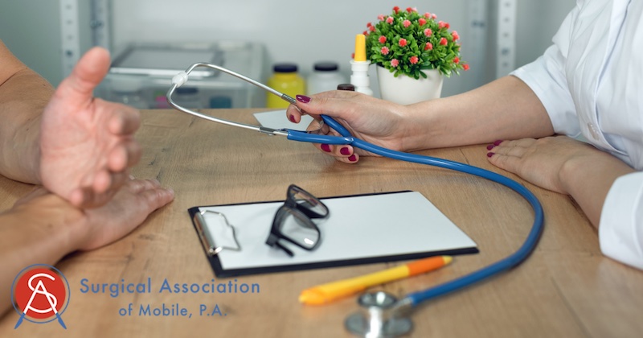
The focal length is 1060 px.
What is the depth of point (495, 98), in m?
1.46
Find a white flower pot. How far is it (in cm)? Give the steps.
Position in the image: (409, 86)
Opposite edges: (379, 86), (441, 87)
Size in the image = sqrt((441 - 379)^2 + (87 - 86)^2) = 62 px
True size ≈ 9.1 cm
Distance from the camera = focal length * true size / size in the image = 1060 * 9.1 / 62 = 155.6 cm
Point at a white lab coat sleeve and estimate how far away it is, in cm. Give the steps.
Position in the image: (554, 80)
Opposite edges: (557, 132), (565, 18)
Size in the image = sqrt((565 - 557)^2 + (132 - 18)^2) = 114 px
True size ≈ 15.6 cm
Distance from the camera = focal length * true size / size in the image = 1060 * 15.6 / 114 = 145.1 cm
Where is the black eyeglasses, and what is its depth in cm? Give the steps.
Position in the image: (297, 220)
Opposite edges: (284, 250), (309, 193)
Size in the image = sqrt((309 - 284)^2 + (250 - 193)^2) = 62 px
True size ≈ 6.5 cm
Distance from the camera = focal length * true size / size in the image = 1060 * 6.5 / 62 = 111.1 cm
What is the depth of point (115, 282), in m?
1.02
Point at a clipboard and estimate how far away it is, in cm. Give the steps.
Position in the image: (340, 234)
Opposite edges: (200, 239), (460, 229)
Size in the image = sqrt((460 - 200)^2 + (239 - 229)^2) = 260 px
True size ≈ 27.2 cm
Distance from the camera = focal length * true size / size in the image = 1060 * 27.2 / 260 = 110.9 cm
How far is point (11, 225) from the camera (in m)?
1.03
